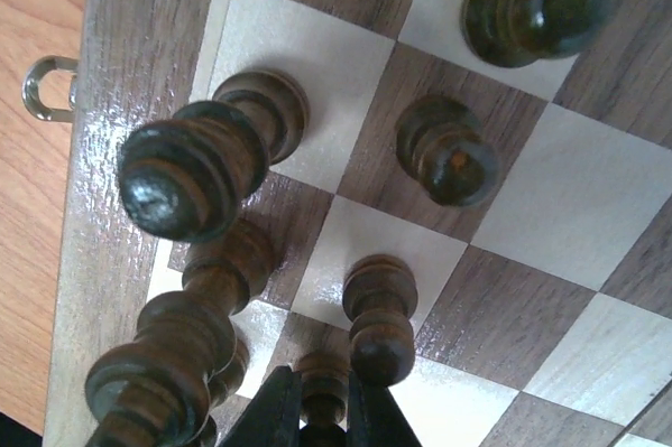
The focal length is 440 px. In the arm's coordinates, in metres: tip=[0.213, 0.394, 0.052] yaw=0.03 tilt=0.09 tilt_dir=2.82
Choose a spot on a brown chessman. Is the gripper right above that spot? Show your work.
Brown chessman: at (525, 15)
Spot straight below the gripper: (327, 391)
Error right in the image ~ 0.024 m
Error up in the image ~ 0.072 m
Image right, in the arm's axes = (cos(yaw), sin(yaw)) = (cos(0.03), sin(0.03)) = (1.000, 0.030)
Image up, in the arm's axes = (-sin(yaw), cos(yaw)) = (-0.030, 1.000)
Move = error right * image right + error up * image up = 0.024 * (1.000, 0.030) + 0.072 * (-0.030, 1.000) = (0.022, 0.073) m
New position = tip + move = (0.213, 0.394) + (0.022, 0.073) = (0.235, 0.467) m
Length of the move = sqrt(0.022**2 + 0.073**2) = 0.076 m
Lined up (within 0.02 m)? 0.076 >= 0.02, so no
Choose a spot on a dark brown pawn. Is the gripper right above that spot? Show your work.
Dark brown pawn: at (380, 287)
Spot straight below the gripper: (327, 391)
Error right in the image ~ 0.010 m
Error up in the image ~ 0.025 m
Image right, in the arm's axes = (cos(yaw), sin(yaw)) = (cos(0.03), sin(0.03)) = (1.000, 0.030)
Image up, in the arm's axes = (-sin(yaw), cos(yaw)) = (-0.030, 1.000)
Move = error right * image right + error up * image up = 0.010 * (1.000, 0.030) + 0.025 * (-0.030, 1.000) = (0.009, 0.025) m
New position = tip + move = (0.213, 0.394) + (0.009, 0.025) = (0.222, 0.419) m
Length of the move = sqrt(0.009**2 + 0.025**2) = 0.027 m
Lined up (within 0.02 m)? 0.027 >= 0.02, so no
